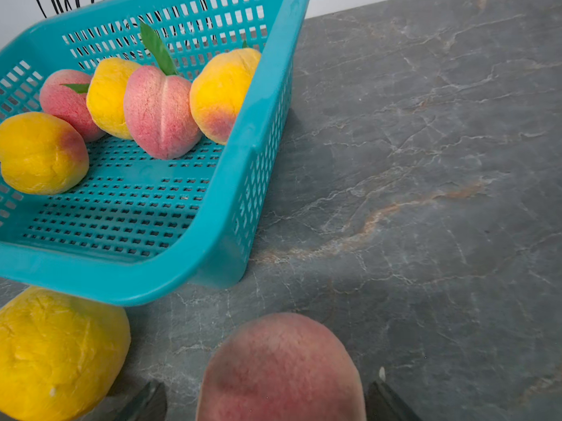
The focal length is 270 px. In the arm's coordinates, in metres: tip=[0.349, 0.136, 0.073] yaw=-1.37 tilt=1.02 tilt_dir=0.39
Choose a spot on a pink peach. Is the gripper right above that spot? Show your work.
Pink peach: pixel (281, 359)
Spot straight below the gripper: (282, 368)
Offset right in the picture ~ -0.002 m
Offset up in the picture ~ 0.002 m
Picture right, in the arm's axes = (cos(yaw), sin(yaw)) = (cos(-1.37), sin(-1.37)) = (0.199, -0.980)
Picture up, in the arm's axes = (-sin(yaw), cos(yaw)) = (0.980, 0.199)
Move = offset right * picture right + offset up * picture up = -0.002 * (0.199, -0.980) + 0.002 * (0.980, 0.199) = (0.002, 0.002) m
New position = tip + move = (0.349, 0.136) + (0.002, 0.002) = (0.351, 0.138) m
Length of the move = sqrt(0.002**2 + 0.002**2) = 0.003 m
Lined up (within 0.02 m)? 0.003 < 0.02, so yes
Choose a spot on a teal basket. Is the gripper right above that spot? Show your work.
Teal basket: pixel (55, 264)
Spot straight below the gripper: (282, 368)
Offset right in the picture ~ -0.079 m
Offset up in the picture ~ 0.031 m
Picture right, in the arm's axes = (cos(yaw), sin(yaw)) = (cos(-1.37), sin(-1.37)) = (0.199, -0.980)
Picture up, in the arm's axes = (-sin(yaw), cos(yaw)) = (0.980, 0.199)
Move = offset right * picture right + offset up * picture up = -0.079 * (0.199, -0.980) + 0.031 * (0.980, 0.199) = (0.015, 0.084) m
New position = tip + move = (0.349, 0.136) + (0.015, 0.084) = (0.364, 0.220) m
Length of the move = sqrt(0.015**2 + 0.084**2) = 0.085 m
Lined up (within 0.02 m)? 0.085 >= 0.02, so no
